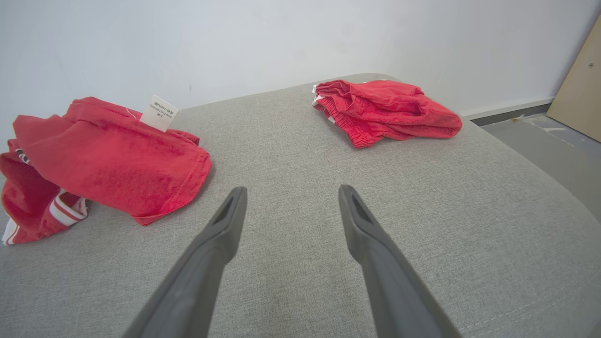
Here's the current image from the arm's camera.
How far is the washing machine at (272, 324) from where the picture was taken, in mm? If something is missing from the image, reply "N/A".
N/A
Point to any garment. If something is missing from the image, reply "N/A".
(107, 159)
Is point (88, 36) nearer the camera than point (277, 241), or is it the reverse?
point (277, 241)
